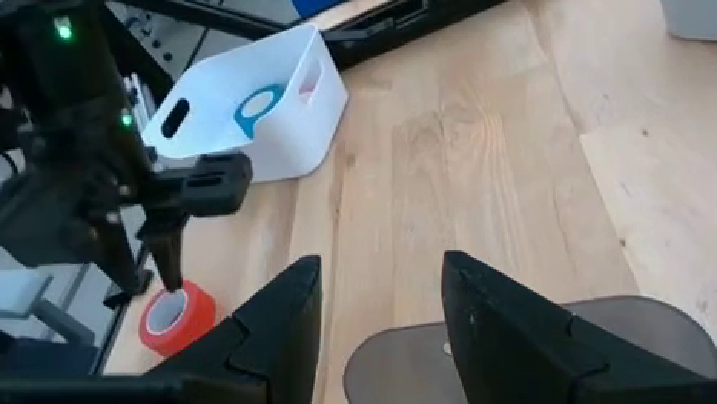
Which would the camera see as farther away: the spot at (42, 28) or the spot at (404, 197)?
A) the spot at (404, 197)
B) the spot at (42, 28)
A
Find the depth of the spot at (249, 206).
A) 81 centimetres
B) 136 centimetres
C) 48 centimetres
C
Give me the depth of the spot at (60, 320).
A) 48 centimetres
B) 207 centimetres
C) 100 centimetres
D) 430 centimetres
C
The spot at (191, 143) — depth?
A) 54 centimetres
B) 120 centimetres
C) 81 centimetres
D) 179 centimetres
A
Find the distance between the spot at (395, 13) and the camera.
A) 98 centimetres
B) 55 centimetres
B
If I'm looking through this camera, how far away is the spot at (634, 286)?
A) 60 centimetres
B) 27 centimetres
B
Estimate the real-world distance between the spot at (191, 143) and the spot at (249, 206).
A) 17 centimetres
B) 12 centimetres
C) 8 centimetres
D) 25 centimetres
B
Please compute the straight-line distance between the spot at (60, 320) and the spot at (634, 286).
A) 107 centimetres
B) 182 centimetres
A
